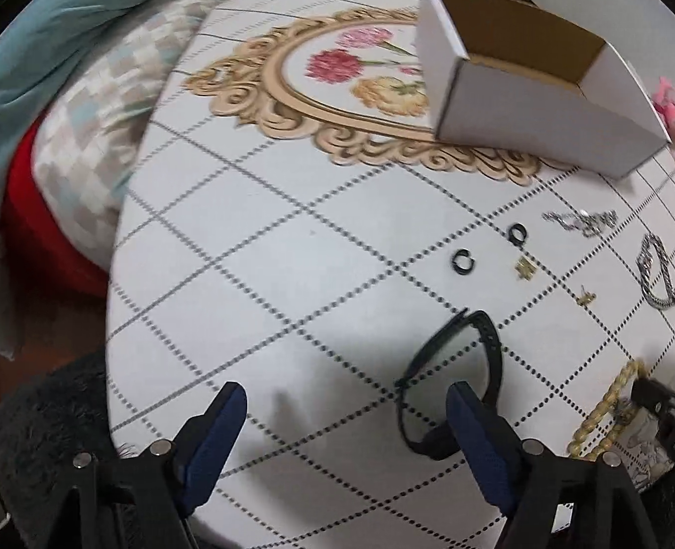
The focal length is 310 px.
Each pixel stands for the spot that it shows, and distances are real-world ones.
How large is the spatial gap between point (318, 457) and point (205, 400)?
0.241 feet

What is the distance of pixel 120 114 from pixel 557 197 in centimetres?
38.4

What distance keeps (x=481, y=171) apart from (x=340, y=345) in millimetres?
141

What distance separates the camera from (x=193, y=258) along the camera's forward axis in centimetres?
17.5

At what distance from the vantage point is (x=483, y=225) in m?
0.167

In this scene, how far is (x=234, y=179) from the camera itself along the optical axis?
185 millimetres

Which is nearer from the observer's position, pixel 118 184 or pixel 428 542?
pixel 428 542

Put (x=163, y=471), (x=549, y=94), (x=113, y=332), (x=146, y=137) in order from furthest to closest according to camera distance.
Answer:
(x=146, y=137) → (x=113, y=332) → (x=549, y=94) → (x=163, y=471)

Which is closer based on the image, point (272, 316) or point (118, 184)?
point (272, 316)

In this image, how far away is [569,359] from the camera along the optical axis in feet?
0.476

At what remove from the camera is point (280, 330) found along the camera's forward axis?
0.532ft

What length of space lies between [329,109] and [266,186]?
0.073 metres

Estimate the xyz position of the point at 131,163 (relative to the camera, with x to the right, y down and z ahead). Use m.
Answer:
(-0.194, -0.110, 0.228)

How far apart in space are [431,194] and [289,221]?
8.6cm

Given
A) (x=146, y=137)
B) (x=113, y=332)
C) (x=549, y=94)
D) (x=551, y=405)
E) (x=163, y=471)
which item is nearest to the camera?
(x=163, y=471)

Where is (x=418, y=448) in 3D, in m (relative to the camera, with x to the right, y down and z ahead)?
(0.044, 0.094, 0.142)

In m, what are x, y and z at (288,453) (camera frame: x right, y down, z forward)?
(-0.028, 0.099, 0.147)

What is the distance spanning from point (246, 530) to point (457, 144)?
0.288m

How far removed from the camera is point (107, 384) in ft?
0.534

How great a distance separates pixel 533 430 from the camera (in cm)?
13.8

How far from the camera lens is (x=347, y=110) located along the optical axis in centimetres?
19.1

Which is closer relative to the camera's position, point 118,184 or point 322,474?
point 322,474

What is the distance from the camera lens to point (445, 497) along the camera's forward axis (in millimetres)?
134
